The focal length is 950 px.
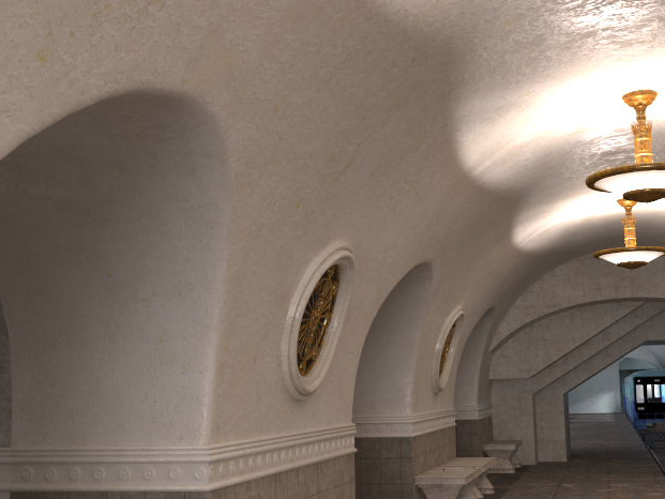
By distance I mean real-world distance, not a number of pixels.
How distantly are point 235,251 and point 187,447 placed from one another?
3.87 feet

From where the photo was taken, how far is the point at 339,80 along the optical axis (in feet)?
17.8

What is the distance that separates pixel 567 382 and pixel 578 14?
47.1 ft

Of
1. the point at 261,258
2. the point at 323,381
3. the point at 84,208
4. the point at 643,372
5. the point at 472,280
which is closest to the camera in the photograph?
the point at 84,208

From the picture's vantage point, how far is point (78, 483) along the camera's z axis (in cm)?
579

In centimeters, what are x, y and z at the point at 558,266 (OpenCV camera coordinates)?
(419, 31, 1741)

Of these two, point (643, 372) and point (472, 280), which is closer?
point (472, 280)

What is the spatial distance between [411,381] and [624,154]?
3.63m

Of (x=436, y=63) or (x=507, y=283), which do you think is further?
(x=507, y=283)

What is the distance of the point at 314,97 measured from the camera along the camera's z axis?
17.5ft

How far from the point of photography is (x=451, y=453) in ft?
45.7

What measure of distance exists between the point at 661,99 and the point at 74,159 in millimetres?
5372

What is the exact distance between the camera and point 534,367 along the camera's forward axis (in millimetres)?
18225

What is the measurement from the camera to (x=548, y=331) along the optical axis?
18238 millimetres

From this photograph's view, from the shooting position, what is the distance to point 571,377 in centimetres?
1952

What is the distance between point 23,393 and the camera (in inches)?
235

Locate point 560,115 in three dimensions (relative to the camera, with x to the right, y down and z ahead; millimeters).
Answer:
(2031, -1197, 8345)

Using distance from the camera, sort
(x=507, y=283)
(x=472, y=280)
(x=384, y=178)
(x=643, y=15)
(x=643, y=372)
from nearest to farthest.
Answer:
(x=643, y=15) → (x=384, y=178) → (x=472, y=280) → (x=507, y=283) → (x=643, y=372)

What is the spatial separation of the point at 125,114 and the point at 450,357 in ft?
31.0

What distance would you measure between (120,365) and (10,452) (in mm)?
896

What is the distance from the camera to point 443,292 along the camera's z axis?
11.5 m

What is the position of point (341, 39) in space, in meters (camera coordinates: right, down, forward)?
(0.05, -1.12, 5.05)

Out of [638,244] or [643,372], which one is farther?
[643,372]
